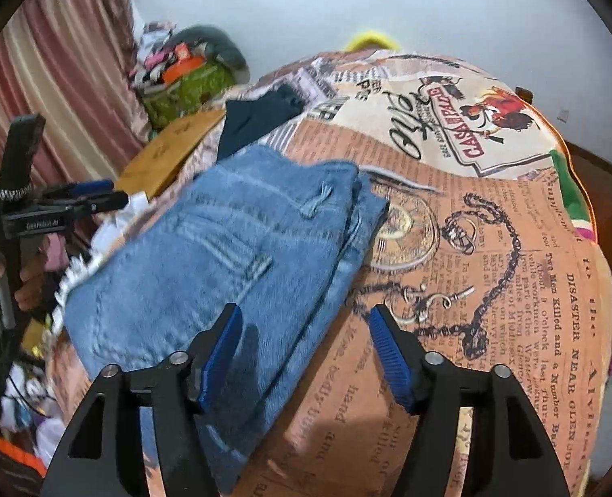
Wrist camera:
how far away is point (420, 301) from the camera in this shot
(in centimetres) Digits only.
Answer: 18.8
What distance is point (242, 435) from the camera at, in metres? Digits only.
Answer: 0.098
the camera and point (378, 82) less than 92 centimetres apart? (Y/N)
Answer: Y
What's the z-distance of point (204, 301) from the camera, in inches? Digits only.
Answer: 5.8
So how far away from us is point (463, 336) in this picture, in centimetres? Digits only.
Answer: 16.0
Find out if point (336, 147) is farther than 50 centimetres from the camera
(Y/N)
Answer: N
